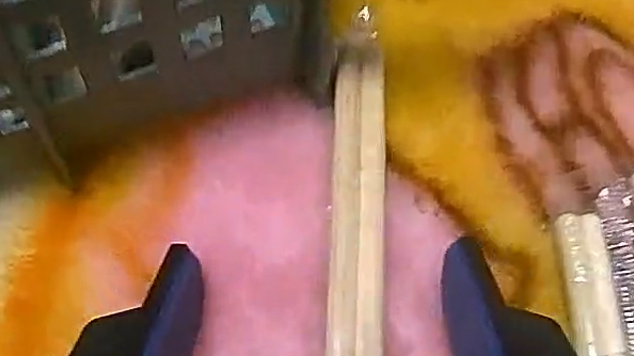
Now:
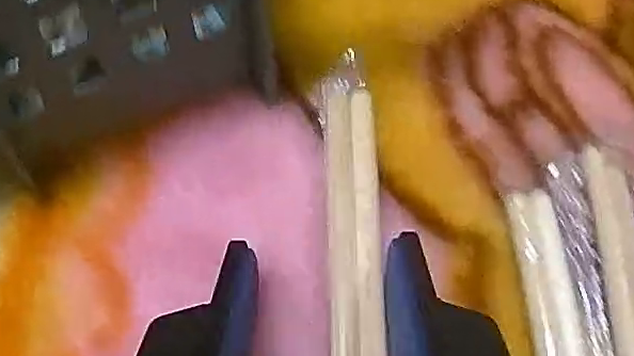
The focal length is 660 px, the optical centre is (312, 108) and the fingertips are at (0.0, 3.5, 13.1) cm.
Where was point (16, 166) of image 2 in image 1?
[50, 152]
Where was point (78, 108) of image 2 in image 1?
[120, 95]
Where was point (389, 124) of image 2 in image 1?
[439, 135]
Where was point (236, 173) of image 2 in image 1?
[278, 175]
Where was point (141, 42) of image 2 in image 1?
[191, 31]
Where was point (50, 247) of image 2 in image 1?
[78, 240]
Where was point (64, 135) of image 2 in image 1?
[101, 123]
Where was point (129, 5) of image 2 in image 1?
out of view
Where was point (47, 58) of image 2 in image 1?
[95, 39]
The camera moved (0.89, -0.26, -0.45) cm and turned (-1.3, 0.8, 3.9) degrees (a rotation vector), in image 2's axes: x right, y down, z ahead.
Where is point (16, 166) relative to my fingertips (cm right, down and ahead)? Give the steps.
Match in image 1: (50, 152)
Lens distortion: too large to triangulate
Depth ~ 12.7 cm
Right of the camera ~ -6.2 cm
Down from the camera ~ 1.2 cm
Offset = (right, down, depth) - fingertips = (-6.2, 1.2, 12.7) - (0.0, 3.5, 13.1) = (-6.2, -2.3, -0.4) cm
Between the fingers? no
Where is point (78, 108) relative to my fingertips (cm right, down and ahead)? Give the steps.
Match in image 1: (120, 95)
Lens distortion: too large to triangulate
Depth ~ 13.2 cm
Right of the camera ~ -4.9 cm
Down from the camera ~ 0.0 cm
Offset = (right, down, depth) - fingertips = (-4.9, 0.0, 13.2) - (0.0, 3.5, 13.1) = (-4.9, -3.5, 0.1) cm
Between the fingers? no
